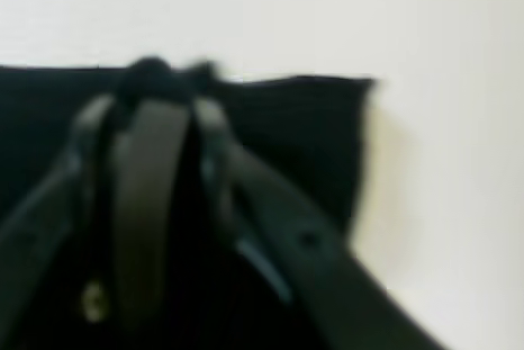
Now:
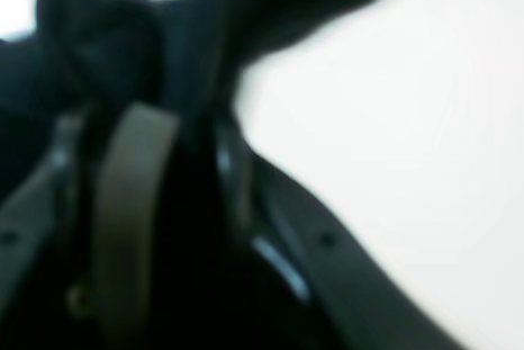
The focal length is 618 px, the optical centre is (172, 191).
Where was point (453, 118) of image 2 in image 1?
out of view
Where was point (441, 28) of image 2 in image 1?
out of view
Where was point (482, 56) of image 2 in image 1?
out of view
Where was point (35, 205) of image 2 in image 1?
on the gripper
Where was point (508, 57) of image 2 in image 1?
out of view
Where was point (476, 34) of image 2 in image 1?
out of view
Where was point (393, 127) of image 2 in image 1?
out of view
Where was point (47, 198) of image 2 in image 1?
on the gripper
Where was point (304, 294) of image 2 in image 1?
on the gripper
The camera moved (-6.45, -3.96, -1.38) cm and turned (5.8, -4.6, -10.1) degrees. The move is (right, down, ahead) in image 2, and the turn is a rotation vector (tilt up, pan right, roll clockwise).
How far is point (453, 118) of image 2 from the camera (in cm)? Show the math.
Match in image 1: out of view, so can't triangulate
Depth by eye ≈ 23.3 cm
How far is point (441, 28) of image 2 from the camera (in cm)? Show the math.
Match in image 1: out of view, so can't triangulate
Depth by eye ≈ 24.6 cm
